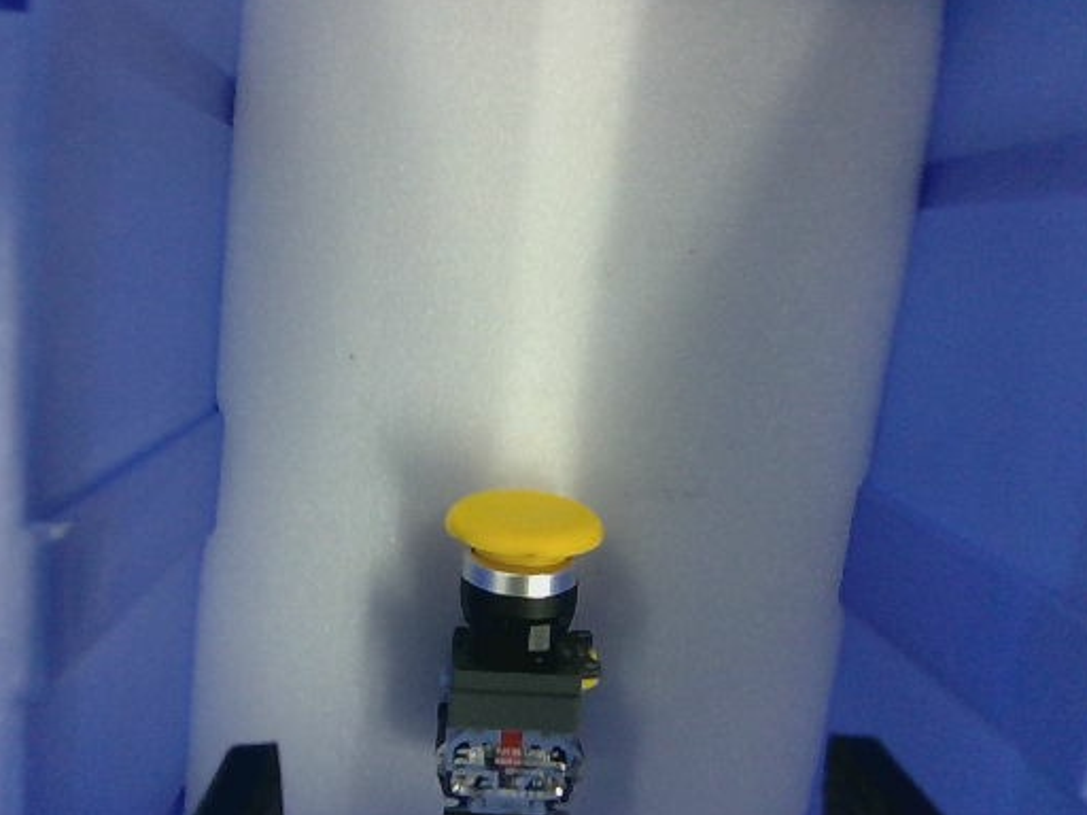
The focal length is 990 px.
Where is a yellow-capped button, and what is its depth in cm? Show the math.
Pixel: (521, 531)
Edges: (449, 531), (604, 531)
Size in the image = 604 - 449 = 155 px
True size ≈ 3.9 cm
Distance = focal length · true size / size in the image = 990 · 3.9 / 155 = 24.9 cm
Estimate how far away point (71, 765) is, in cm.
18.6
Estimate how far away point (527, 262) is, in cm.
25.6
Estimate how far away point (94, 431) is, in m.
0.181
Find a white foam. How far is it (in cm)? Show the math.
Pixel: (578, 162)
Edges: (221, 363), (870, 416)
Size in the image = √((870 - 221)² + (416 - 363)²) = 651 px
True size ≈ 17.2 cm
Distance = focal length · true size / size in the image = 990 · 17.2 / 651 = 26.2 cm
